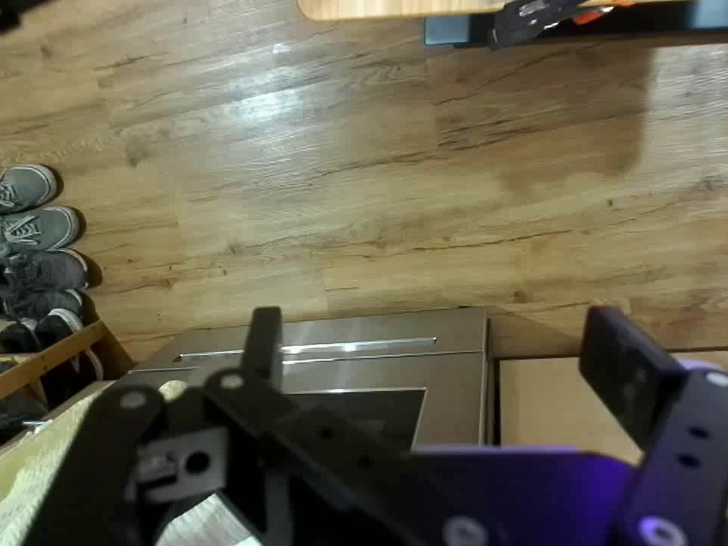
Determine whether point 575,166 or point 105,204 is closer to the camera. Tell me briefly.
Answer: Point 575,166 is closer to the camera.
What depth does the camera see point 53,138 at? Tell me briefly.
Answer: It's 1.40 m away.
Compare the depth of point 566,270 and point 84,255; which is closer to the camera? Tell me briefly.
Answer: Point 566,270, by the look of it.
